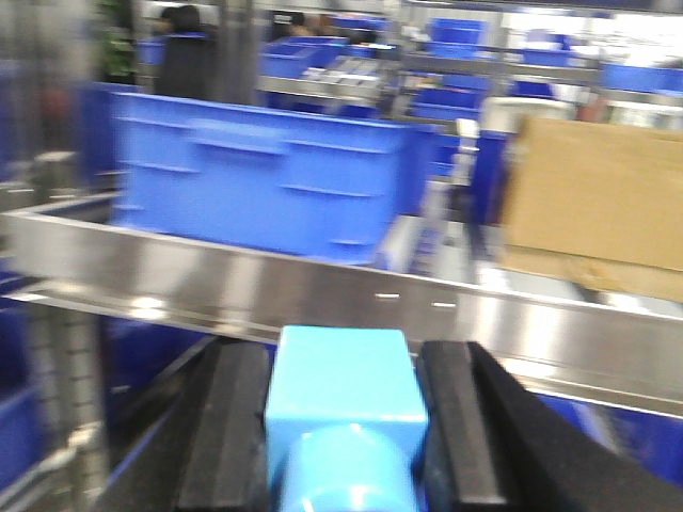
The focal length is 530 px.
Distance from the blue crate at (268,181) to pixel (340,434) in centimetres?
50.4 centimetres

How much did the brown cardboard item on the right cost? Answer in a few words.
Can't tell from the photo.

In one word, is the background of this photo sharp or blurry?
Blurry

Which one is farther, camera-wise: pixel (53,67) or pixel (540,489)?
pixel (53,67)

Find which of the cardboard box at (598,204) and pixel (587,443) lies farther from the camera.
the cardboard box at (598,204)

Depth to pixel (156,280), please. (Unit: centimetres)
61.5 centimetres

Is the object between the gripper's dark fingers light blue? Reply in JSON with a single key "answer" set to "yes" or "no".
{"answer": "yes"}

